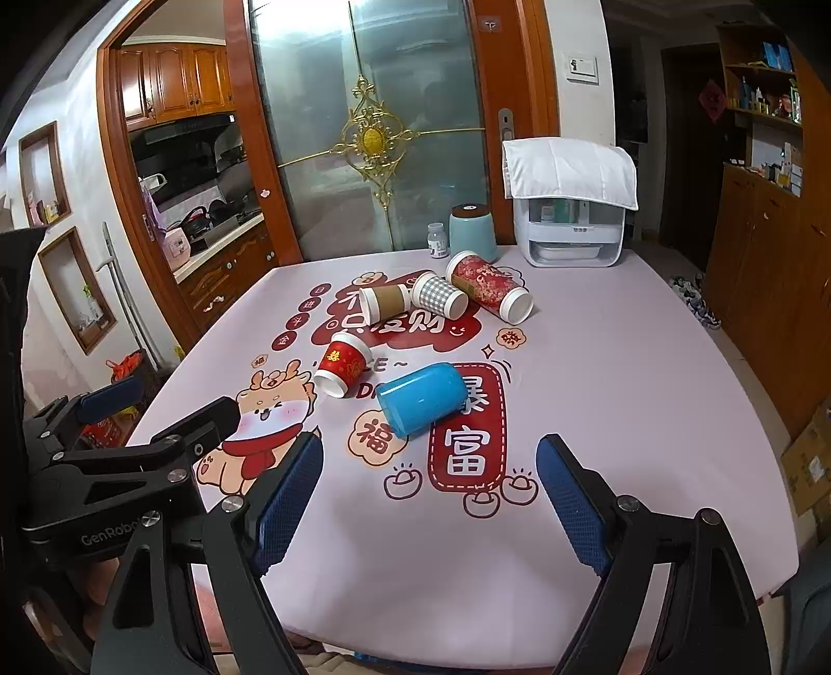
The real-world length of the blue cup @ [416, 399] comes to approximately 106 mm.
The physical width of the blue cup @ [416, 399] comes out to 66 mm.
The small bottle @ [437, 238] sits 780 mm from the camera.
Along the camera's viewing axis, the white covered printer is 549 mm out.
